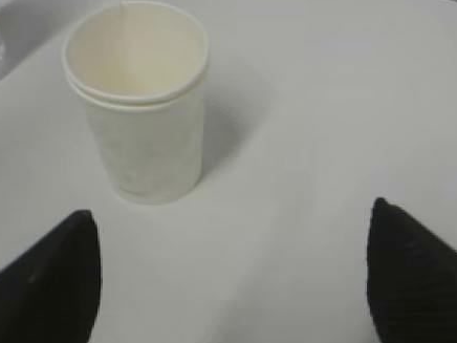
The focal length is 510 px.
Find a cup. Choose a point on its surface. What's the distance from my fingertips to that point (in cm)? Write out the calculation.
Where the fingertips would meet: at (234, 237), depth ≈ 12.1 cm
Cup: at (139, 102), depth ≈ 21.0 cm
Ahead = object depth − fingertip depth = 21.0 − 12.1 = 8.9 cm
Right of the fingertips ≈ -3.9 cm
Down from the fingertips ≈ -3.7 cm
Distance = √(ahead² + right² + down²) = √(8.9² + (-3.9)² + (-3.7)²) = 10.4 cm
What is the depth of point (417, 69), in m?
0.369
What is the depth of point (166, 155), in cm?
24.5
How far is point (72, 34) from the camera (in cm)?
23.8
